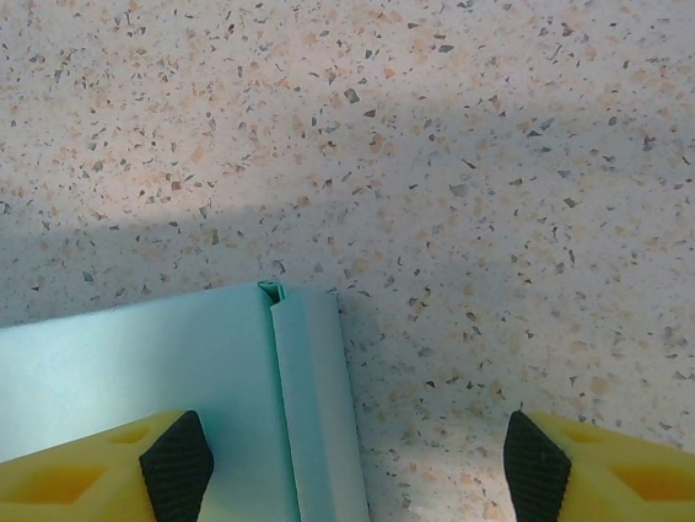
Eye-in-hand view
the surface at 53,324 distance from lens: 0.10 metres
real distance the surface at 533,220 to the surface at 37,389: 0.12 metres
3D dist the surface at 233,267 to the surface at 324,31: 0.07 metres
estimated depth of the surface at 533,220: 0.12 metres
the surface at 53,324 to the surface at 506,208 straight line: 0.11 metres
estimated depth of the surface at 324,31: 0.14 metres
far object the surface at 62,73 vs the surface at 37,389: The surface at 62,73
